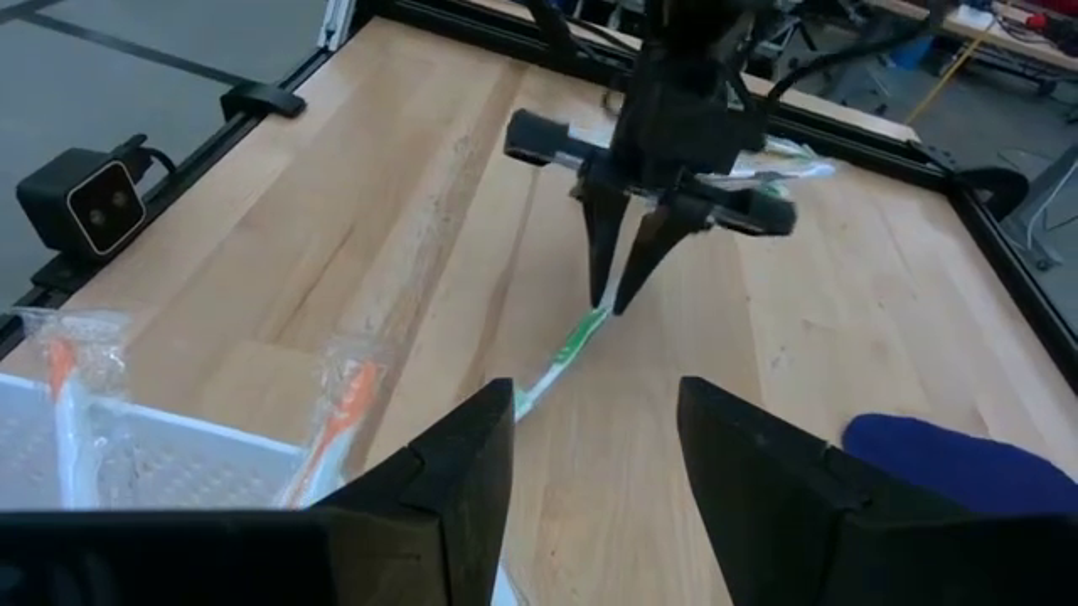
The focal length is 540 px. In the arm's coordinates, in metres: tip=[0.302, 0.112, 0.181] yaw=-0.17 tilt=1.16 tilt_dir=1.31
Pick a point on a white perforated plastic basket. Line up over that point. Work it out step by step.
White perforated plastic basket: at (189, 463)
Spot straight below the gripper: below the image
Gap right in the image: about -0.118 m
Gap up in the image: about 0.033 m
Image right, in the arm's axes = (cos(yaw), sin(yaw)) = (cos(-0.17), sin(-0.17)) = (0.986, -0.169)
Image up, in the arm's axes = (-sin(yaw), cos(yaw)) = (0.169, 0.986)
Move = gap right * image right + gap up * image up = -0.118 * (0.986, -0.169) + 0.033 * (0.169, 0.986) = (-0.111, 0.052) m
New position = tip + move = (0.302, 0.112) + (-0.111, 0.052) = (0.191, 0.164) m
Distance to move = sqrt((-0.111)^2 + 0.052^2) = 0.123 m
Lined up before moving (within 0.02 m)? 0.123 >= 0.02, so no
